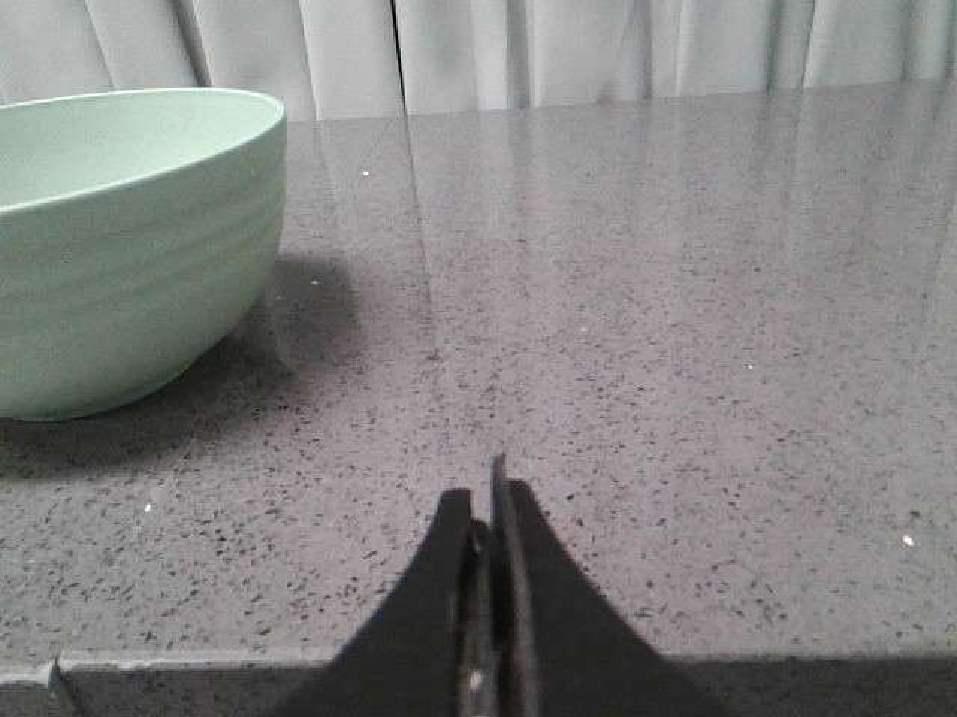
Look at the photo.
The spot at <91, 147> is three inches above the countertop.
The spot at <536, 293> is zero inches above the countertop.
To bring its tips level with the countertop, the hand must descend three inches.
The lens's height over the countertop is six inches.
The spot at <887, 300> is zero inches above the countertop.
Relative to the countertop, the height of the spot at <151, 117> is three inches.
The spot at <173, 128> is three inches above the countertop.
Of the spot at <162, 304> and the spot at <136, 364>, the spot at <162, 304> is higher.
